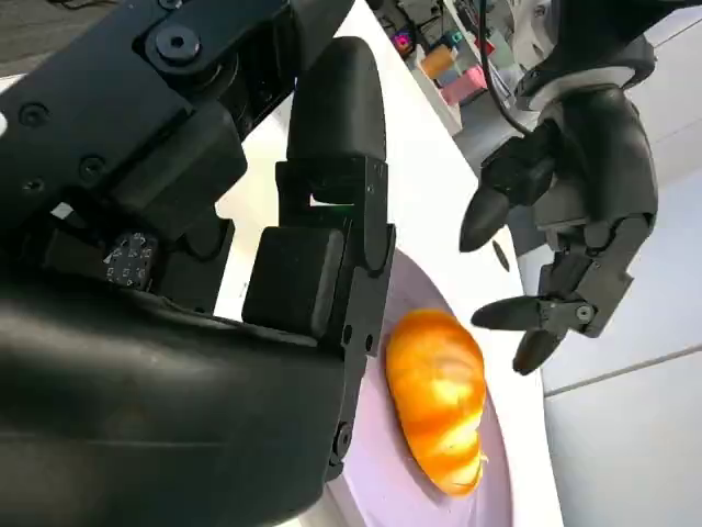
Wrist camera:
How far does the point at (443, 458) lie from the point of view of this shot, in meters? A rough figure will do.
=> 0.25 m
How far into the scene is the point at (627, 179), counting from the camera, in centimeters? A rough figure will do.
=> 20 cm
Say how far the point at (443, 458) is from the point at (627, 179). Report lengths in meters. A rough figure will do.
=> 0.18 m
